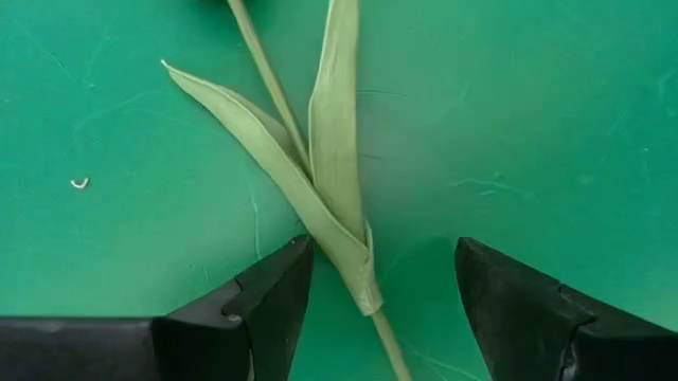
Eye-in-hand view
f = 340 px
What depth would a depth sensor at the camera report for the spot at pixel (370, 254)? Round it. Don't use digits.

eleven centimetres

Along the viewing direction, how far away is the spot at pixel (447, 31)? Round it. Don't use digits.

thirteen centimetres

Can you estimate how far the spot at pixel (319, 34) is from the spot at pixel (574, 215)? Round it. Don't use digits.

eleven centimetres

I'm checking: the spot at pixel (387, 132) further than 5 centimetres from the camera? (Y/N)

Y

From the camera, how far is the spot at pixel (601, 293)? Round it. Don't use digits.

twelve centimetres

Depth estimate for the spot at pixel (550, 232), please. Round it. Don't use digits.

twelve centimetres

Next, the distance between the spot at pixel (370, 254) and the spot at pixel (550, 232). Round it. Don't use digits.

seven centimetres

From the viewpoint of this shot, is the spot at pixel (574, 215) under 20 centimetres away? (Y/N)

Y

